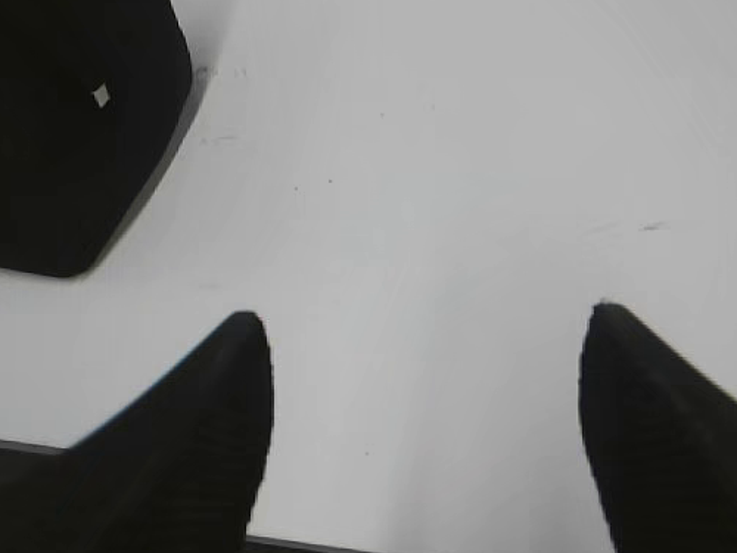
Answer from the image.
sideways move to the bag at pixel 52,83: 17 cm left
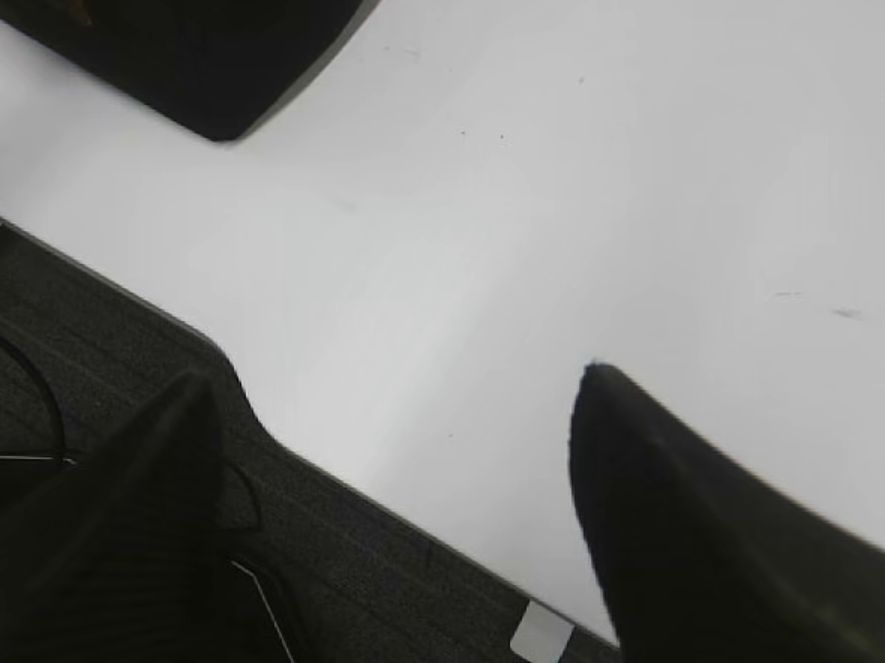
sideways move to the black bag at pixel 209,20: 8 cm left
